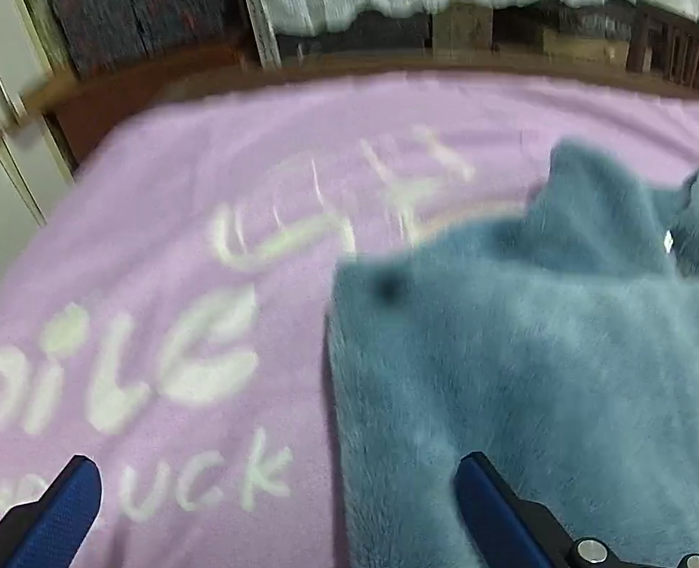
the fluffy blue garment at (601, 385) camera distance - 11.9cm.
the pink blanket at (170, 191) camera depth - 29.5cm.
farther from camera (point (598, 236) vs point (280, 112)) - Point (280, 112).
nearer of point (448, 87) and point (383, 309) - Point (383, 309).
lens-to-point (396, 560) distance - 9.6cm.
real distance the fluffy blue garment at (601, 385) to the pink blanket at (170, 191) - 28.7cm.
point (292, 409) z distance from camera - 15.9cm.
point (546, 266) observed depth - 18.0cm.
